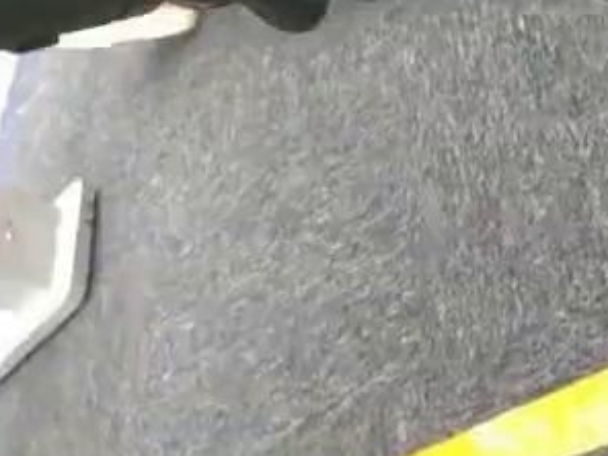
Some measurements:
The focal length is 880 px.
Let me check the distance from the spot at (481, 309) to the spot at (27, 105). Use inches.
54.4 inches.

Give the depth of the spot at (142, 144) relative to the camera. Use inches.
55.2 inches.

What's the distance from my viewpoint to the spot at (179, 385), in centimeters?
109.5 centimeters.

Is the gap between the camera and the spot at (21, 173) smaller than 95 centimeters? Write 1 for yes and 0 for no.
0

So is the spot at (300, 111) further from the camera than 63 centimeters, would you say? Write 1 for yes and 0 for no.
1

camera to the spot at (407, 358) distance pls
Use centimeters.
80.5 centimeters.

